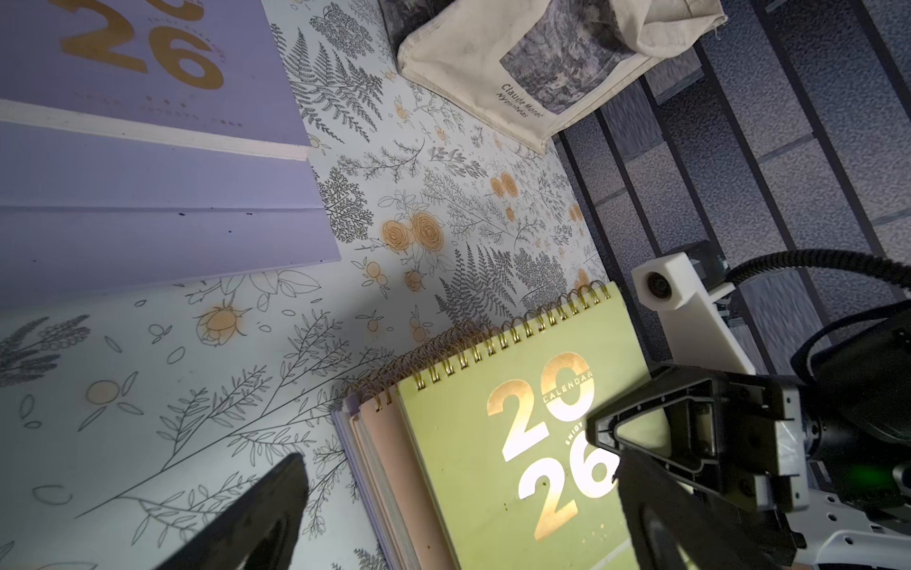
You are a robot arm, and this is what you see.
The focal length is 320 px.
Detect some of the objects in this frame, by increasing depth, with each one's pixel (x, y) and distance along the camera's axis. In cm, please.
- purple calendar: [143, 143]; 16.4 cm
- canvas tote bag: [530, 70]; 40.3 cm

